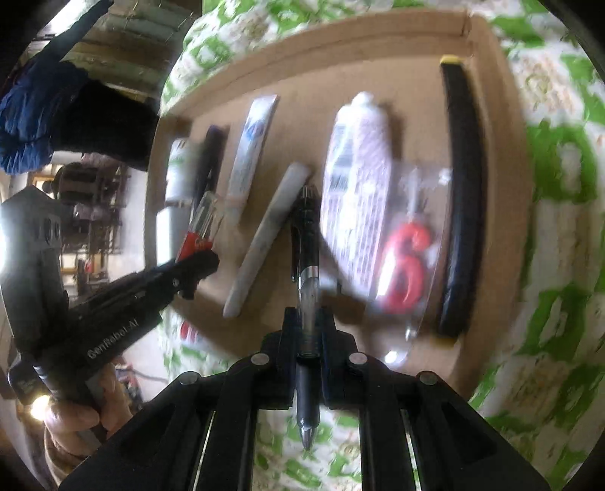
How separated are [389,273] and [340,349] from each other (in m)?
0.036

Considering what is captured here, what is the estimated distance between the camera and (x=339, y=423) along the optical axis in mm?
120

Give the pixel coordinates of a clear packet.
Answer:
(404, 264)

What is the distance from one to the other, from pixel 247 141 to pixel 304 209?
0.066 metres

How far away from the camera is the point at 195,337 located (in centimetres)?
15.8

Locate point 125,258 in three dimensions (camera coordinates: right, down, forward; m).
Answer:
(-2.029, 0.014, 2.053)

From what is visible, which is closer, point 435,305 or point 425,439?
point 425,439

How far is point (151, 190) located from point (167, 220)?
7.1cm

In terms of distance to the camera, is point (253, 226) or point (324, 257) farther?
point (253, 226)

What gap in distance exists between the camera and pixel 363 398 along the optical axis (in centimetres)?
6.0

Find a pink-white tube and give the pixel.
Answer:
(359,188)

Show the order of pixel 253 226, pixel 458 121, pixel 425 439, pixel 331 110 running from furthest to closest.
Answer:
pixel 253 226 > pixel 331 110 > pixel 458 121 > pixel 425 439

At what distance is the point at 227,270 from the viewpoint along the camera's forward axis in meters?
0.154

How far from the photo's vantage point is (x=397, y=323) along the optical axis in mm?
93

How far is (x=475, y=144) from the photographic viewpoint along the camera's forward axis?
0.066 m

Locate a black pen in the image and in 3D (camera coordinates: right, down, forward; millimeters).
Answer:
[307, 246], at (1, -5, 112)

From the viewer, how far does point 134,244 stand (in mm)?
1814

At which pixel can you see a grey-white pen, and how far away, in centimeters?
(264,234), 12.8 centimeters

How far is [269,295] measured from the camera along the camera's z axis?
0.135 m

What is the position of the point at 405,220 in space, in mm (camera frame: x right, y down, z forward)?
(39, -15, 85)

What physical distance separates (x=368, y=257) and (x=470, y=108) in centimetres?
8.2
